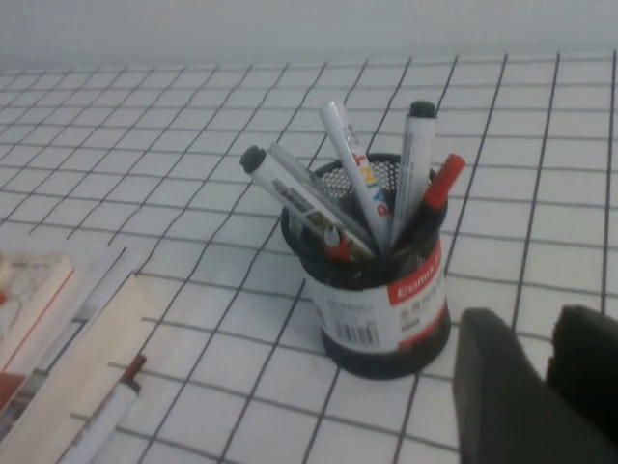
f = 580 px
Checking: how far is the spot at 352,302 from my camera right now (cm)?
31.4 centimeters
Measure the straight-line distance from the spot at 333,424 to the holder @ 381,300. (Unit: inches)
3.5 inches
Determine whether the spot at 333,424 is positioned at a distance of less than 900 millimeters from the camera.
Yep
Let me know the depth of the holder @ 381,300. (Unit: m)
0.311 meters
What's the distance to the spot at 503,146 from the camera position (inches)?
19.4 inches
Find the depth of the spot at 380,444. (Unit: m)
0.329 meters
